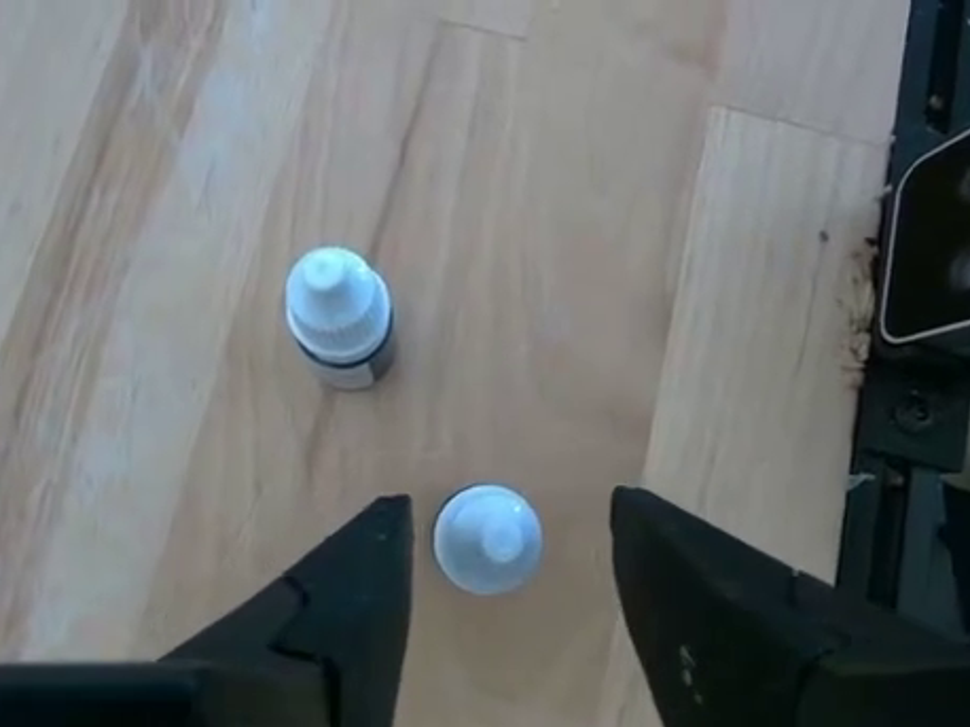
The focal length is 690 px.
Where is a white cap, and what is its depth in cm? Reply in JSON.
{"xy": [488, 528], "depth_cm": 9.9}
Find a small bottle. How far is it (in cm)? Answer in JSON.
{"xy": [342, 318], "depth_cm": 11.1}
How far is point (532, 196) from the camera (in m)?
0.16
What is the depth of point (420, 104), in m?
0.16
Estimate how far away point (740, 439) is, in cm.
15.2
